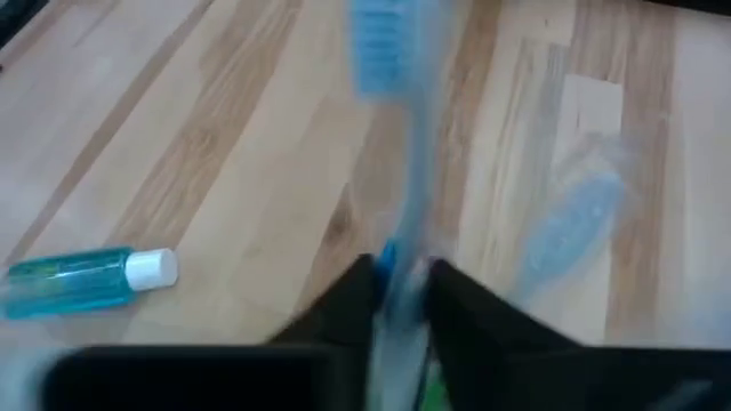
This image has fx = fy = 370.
Say the depth of pixel column 128, row 216. I need it in centimeters. Roughly is fine.

I'd estimate 25cm.

Say the depth of pixel column 447, row 55. I need it in centimeters. Roughly is fine.

I'd estimate 30cm.

Say the depth of pixel column 671, row 183. I need it in centimeters. Roughly is fine.

I'd estimate 25cm.

Say the depth of pixel column 272, row 18. I need it in centimeters. Roughly is fine.

I'd estimate 32cm.

